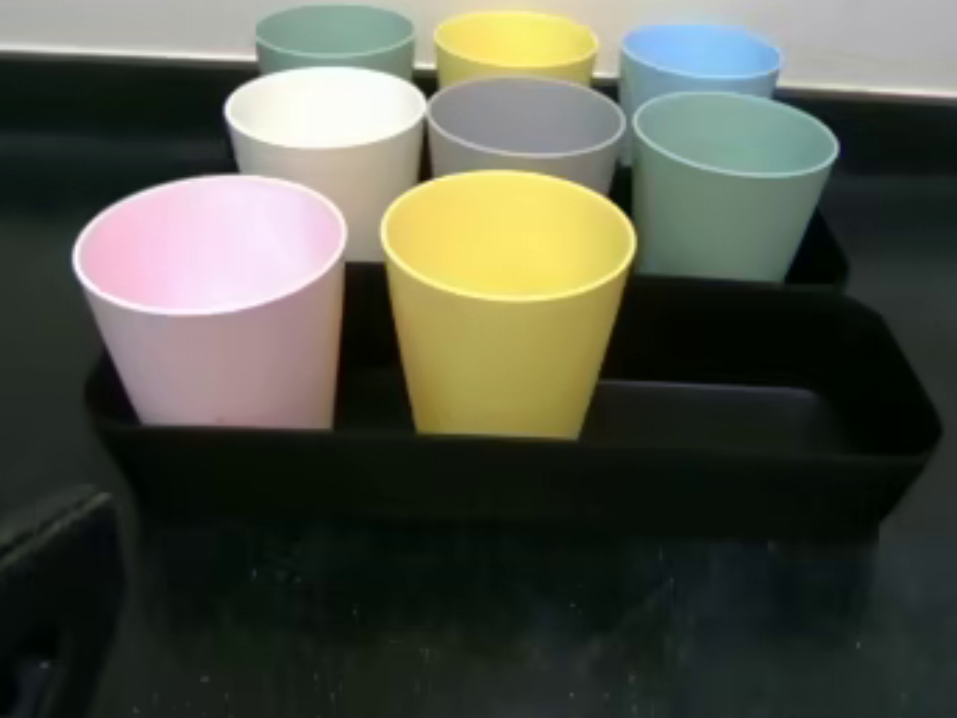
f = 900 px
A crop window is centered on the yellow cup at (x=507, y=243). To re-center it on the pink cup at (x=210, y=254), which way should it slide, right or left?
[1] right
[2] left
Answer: [2]
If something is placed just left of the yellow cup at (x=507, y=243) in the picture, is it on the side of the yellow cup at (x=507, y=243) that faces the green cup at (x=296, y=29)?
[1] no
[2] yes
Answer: [2]
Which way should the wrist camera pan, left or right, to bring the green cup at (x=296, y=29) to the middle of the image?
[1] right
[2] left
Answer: [2]
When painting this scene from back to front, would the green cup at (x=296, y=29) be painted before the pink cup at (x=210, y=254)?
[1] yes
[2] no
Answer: [1]
